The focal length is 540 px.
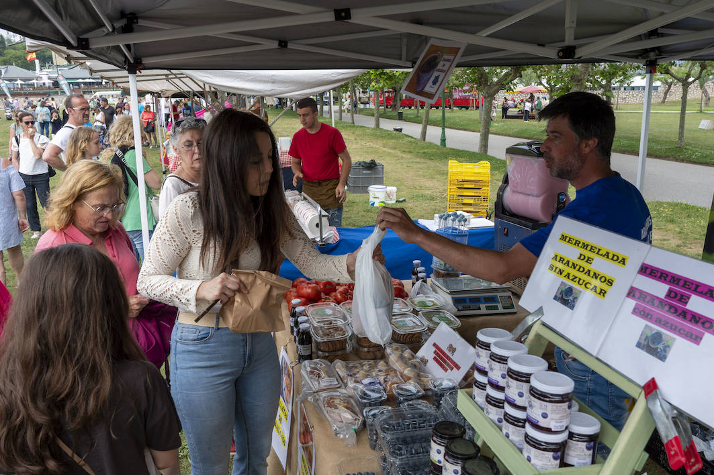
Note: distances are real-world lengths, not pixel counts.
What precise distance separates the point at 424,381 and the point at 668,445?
1584 mm

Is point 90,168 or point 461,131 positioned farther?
point 461,131

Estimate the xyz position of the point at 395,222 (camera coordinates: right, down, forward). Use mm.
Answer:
(169, -66, 2360)

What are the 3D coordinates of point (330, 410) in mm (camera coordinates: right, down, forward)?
(-118, 766, 2353)

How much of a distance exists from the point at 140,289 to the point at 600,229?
68.7 inches

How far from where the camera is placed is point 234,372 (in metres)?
2.24

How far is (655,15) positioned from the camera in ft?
10.4

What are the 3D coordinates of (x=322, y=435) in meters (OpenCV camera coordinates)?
(-0.15, 0.84, 2.26)

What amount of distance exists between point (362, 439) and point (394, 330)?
91 centimetres

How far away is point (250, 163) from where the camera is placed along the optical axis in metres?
2.22

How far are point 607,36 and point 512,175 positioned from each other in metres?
1.74

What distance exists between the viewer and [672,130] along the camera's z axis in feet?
102

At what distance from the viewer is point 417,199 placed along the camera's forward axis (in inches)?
498

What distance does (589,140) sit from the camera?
249 cm

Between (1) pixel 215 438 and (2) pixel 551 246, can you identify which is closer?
(2) pixel 551 246

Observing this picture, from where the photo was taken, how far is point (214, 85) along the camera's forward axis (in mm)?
9560

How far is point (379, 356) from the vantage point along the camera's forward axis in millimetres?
2963

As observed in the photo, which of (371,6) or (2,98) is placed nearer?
(371,6)

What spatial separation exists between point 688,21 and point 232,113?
9.39 feet

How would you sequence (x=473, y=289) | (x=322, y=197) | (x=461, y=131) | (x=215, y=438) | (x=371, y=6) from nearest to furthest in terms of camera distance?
(x=215, y=438)
(x=371, y=6)
(x=473, y=289)
(x=322, y=197)
(x=461, y=131)

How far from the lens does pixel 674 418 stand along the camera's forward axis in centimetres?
104

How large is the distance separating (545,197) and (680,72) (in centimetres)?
2543

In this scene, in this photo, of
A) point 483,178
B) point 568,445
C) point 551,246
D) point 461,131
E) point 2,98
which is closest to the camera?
point 568,445
